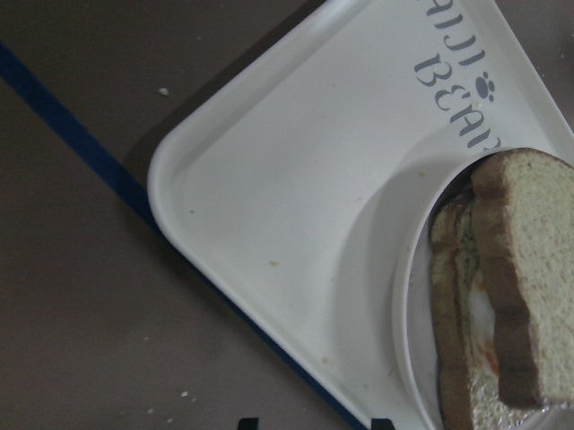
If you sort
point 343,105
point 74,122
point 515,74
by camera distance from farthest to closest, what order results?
1. point 515,74
2. point 343,105
3. point 74,122

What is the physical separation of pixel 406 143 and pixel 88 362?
0.203 m

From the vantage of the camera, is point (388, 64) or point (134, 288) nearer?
point (134, 288)

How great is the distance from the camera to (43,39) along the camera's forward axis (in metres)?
0.171

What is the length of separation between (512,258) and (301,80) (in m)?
0.146

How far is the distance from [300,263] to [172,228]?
6.7 centimetres

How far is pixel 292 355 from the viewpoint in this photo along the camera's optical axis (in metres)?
0.209

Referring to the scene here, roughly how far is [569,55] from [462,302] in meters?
0.247

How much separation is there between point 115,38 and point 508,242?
0.219m

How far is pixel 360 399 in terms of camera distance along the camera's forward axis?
224 millimetres

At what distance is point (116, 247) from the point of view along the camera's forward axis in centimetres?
17.9

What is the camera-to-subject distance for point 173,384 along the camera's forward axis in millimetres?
187

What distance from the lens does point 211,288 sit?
19.5 centimetres

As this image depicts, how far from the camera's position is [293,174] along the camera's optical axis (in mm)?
215

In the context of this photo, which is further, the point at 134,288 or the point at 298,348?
the point at 298,348

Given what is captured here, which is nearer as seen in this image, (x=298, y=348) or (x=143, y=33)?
(x=143, y=33)

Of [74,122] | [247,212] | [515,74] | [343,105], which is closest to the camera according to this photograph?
[74,122]

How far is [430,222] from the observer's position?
0.837 ft

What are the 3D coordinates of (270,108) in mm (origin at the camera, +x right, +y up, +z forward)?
(-9, 55, 210)

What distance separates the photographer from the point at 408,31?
0.851 ft

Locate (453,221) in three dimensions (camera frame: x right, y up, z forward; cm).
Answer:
(9.8, -0.3, 24.7)

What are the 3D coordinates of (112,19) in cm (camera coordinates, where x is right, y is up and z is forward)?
(-7.7, 8.7, 18.3)

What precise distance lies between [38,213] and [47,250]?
0.050 ft
